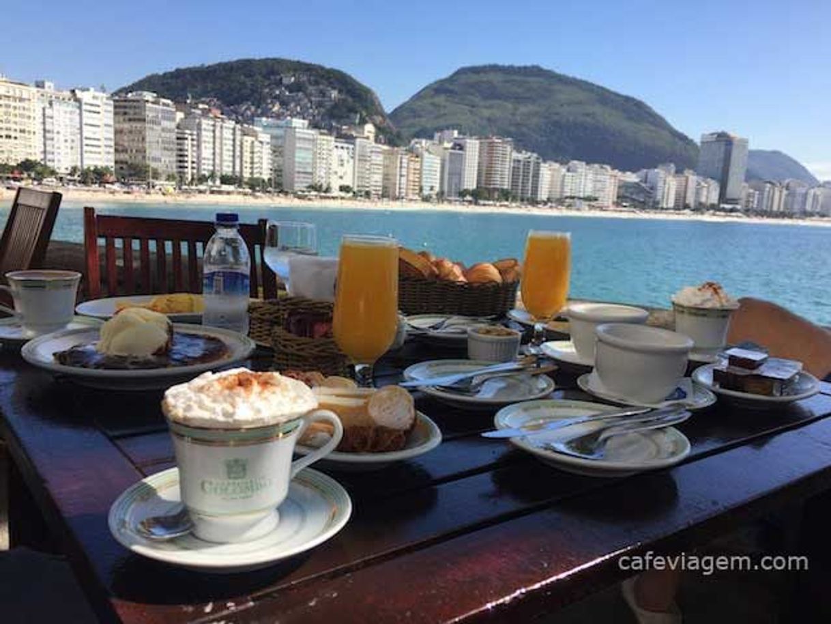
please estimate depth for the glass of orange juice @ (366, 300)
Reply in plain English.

Relative to the camera, the glass of orange juice @ (366, 300) sits at a depth of 107.0 cm.

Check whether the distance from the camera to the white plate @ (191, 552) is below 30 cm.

No.

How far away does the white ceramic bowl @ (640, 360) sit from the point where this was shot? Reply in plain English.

From the lens, the white ceramic bowl @ (640, 360) is about 100.3 cm away.

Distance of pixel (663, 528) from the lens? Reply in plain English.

Pixel (663, 528) lies at roughly 79.6 cm from the camera.

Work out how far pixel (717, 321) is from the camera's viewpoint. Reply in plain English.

The distance from the camera to pixel (717, 321) is 125.8 cm.

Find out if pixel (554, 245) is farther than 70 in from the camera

No.

